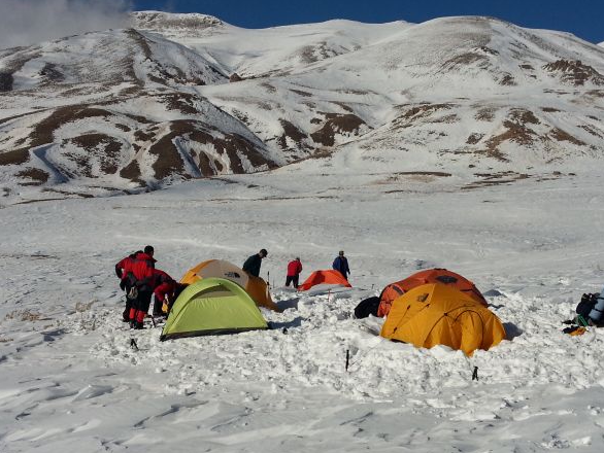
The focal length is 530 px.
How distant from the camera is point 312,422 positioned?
25.0 feet

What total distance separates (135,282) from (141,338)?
167 centimetres

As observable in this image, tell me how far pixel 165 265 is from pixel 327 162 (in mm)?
53797

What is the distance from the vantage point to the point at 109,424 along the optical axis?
7883 millimetres

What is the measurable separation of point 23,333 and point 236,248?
1499 centimetres

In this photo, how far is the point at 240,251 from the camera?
87.7 ft

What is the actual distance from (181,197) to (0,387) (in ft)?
146

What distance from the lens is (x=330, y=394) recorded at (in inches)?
338

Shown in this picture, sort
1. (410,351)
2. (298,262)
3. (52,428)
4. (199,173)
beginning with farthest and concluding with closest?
(199,173) > (298,262) > (410,351) > (52,428)

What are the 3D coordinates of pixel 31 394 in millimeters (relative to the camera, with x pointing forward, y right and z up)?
(9014, -4518, -2830)

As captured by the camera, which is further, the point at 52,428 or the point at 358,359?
the point at 358,359

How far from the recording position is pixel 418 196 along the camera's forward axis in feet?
150

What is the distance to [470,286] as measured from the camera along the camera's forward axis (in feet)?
39.4

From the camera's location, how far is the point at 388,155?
76840mm

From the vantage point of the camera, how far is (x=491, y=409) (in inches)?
290

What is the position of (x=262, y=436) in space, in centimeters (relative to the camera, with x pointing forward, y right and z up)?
(729, -55, -292)

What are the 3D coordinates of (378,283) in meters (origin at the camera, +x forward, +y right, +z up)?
(18.63, 2.72, -2.03)

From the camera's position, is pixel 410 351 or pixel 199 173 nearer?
pixel 410 351

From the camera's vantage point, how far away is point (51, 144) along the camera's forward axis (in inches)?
3158

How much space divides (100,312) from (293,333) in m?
6.01

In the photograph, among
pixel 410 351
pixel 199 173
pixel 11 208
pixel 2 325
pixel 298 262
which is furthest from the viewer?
pixel 199 173

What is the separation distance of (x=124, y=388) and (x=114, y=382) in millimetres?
380

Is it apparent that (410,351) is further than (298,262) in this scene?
No
